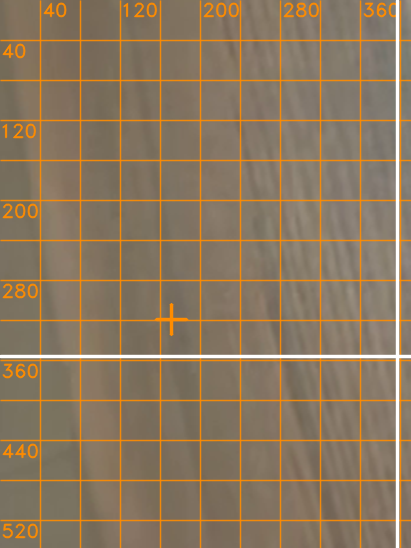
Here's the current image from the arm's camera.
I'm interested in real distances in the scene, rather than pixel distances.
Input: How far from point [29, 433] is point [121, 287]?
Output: about 16.4 cm
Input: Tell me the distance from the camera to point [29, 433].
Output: about 62.9 cm
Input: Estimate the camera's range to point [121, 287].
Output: about 55.4 cm
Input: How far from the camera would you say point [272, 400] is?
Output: about 45.8 cm
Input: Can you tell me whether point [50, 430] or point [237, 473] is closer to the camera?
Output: point [237, 473]
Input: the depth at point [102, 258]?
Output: about 56.5 cm
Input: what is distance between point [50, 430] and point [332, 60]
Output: about 40.4 cm
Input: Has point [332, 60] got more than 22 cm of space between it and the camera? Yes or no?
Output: yes
